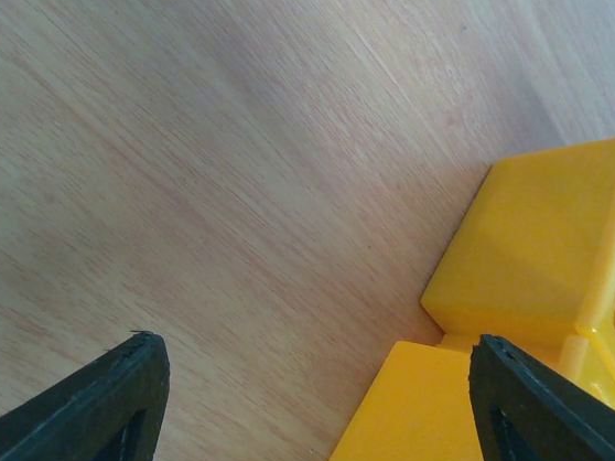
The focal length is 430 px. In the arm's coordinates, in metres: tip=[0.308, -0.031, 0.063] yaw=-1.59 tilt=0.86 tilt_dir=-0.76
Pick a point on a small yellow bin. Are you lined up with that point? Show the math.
Small yellow bin: pixel (529, 274)
Going straight down, the gripper lands at: (212, 330)
Gap right in the image ≈ 0.100 m
Gap up in the image ≈ 0.019 m
Image right, in the arm's axes = (cos(yaw), sin(yaw)) = (cos(-1.59), sin(-1.59)) = (-0.019, -1.000)
Image up, in the arm's axes = (-sin(yaw), cos(yaw)) = (1.000, -0.019)
Move = gap right × image right + gap up × image up = 0.100 × (-0.019, -1.000) + 0.019 × (1.000, -0.019) = (0.017, -0.100) m
New position = tip + move = (0.308, -0.031) + (0.017, -0.100) = (0.325, -0.131) m
Length of the move = √(0.017² + (-0.100)²) = 0.101 m
Lined up (within 0.02 m)? 0.101 ≥ 0.02, so no
